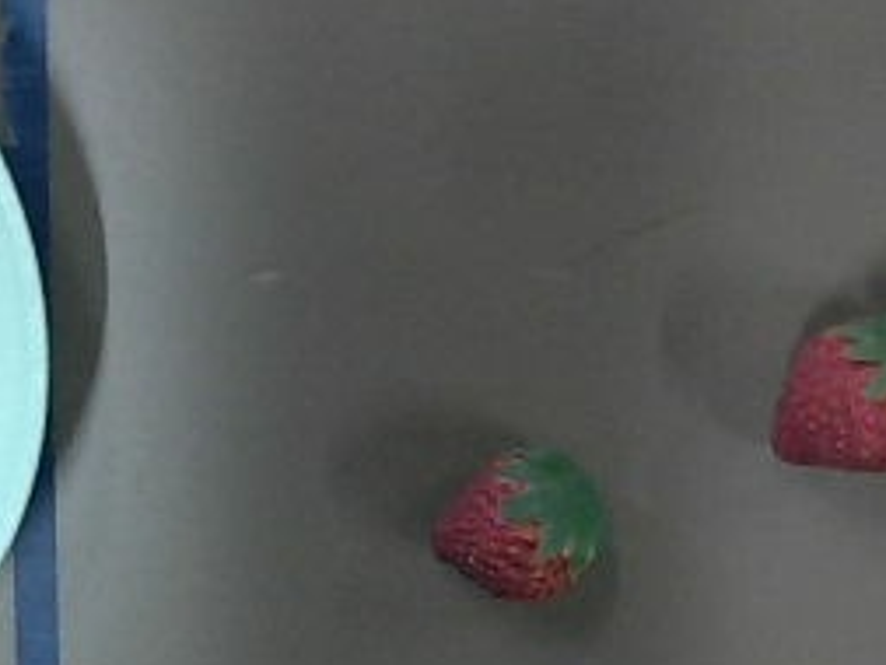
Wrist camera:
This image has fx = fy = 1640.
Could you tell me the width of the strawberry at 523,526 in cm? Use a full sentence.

The strawberry at 523,526 has a width of 2.9 centimeters.

